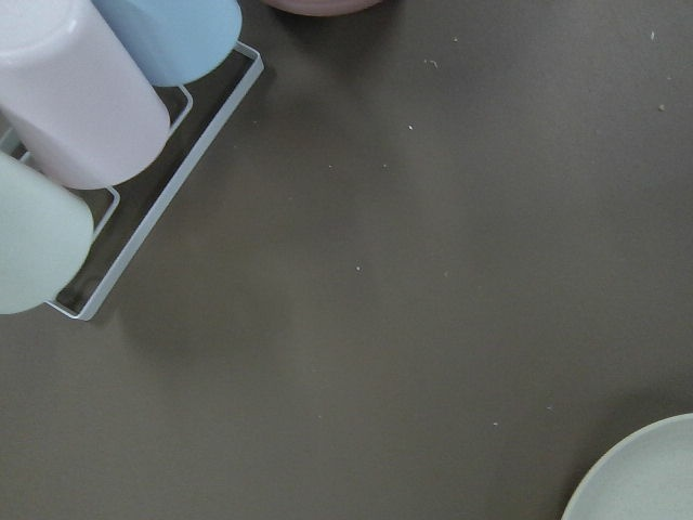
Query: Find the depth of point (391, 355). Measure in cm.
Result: 33.1 centimeters
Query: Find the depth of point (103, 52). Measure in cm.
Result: 22.8 centimeters
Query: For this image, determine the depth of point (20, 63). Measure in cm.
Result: 20.6 centimeters
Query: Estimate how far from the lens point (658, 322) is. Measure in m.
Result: 0.330 meters
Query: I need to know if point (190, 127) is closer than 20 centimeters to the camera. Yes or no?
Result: No
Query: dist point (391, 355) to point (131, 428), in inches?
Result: 6.9 inches
